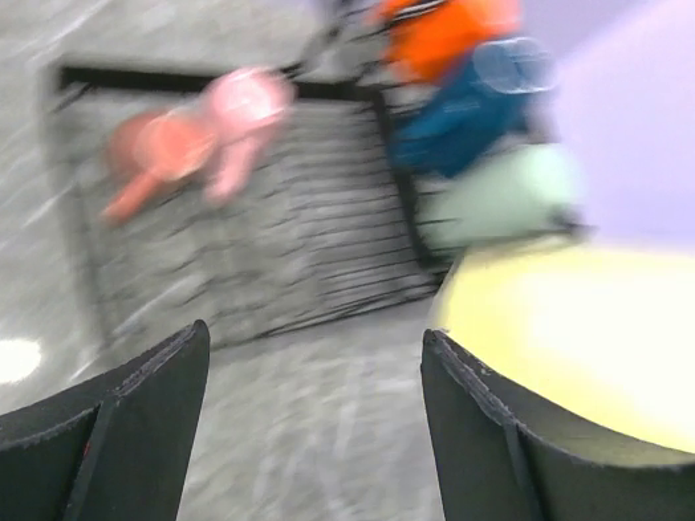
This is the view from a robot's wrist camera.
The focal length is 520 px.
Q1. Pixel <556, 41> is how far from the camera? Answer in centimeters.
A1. 91.4 cm

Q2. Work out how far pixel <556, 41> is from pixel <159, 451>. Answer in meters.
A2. 0.995 m

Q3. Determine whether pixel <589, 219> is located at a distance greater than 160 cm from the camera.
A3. Nope

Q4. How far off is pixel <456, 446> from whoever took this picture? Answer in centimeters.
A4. 11.1 cm

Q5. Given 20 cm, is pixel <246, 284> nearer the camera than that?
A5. Nope

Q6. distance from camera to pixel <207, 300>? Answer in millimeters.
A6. 529 mm

